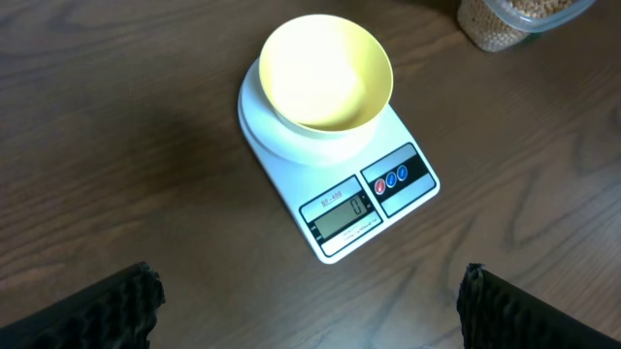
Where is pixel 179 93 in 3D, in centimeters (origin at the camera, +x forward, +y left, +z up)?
(34.2, 14.5, 8.8)

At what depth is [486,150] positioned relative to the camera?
369mm

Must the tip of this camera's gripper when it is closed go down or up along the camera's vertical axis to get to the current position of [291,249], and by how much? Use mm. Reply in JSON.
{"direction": "down", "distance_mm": 40}

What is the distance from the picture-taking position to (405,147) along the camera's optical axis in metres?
0.331

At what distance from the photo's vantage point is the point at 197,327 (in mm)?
279

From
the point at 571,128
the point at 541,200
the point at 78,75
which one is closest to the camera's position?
the point at 78,75

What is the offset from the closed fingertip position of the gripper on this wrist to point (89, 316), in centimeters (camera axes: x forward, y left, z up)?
(-2.7, 4.8, 0.3)

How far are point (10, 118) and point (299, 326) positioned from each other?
0.350 meters

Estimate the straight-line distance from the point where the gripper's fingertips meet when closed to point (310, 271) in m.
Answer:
0.218

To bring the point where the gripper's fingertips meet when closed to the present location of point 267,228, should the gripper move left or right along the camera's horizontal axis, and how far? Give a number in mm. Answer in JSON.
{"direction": "left", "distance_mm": 44}

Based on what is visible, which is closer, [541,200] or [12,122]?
[12,122]

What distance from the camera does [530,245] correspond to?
0.342 metres

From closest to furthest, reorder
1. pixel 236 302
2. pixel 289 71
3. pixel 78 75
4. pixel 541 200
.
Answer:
pixel 236 302 → pixel 289 71 → pixel 78 75 → pixel 541 200

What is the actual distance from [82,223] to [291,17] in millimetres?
320

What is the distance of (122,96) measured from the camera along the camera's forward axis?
0.333m

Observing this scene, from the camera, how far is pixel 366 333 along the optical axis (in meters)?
0.295

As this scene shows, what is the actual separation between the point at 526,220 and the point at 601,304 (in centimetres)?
11.3

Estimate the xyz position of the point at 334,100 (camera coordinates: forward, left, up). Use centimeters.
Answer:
(31.7, -2.1, 7.5)

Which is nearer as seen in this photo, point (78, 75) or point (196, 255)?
point (196, 255)

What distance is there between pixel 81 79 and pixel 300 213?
10.80 inches

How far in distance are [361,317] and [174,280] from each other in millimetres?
178

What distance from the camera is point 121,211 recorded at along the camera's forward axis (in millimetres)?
299

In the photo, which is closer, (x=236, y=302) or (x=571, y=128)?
(x=236, y=302)

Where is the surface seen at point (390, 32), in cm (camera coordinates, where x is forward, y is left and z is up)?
(40.1, -9.9, 18.2)

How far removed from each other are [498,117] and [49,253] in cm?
49.7

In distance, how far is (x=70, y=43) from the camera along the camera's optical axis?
1.126 ft

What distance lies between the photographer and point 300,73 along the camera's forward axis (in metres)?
0.314
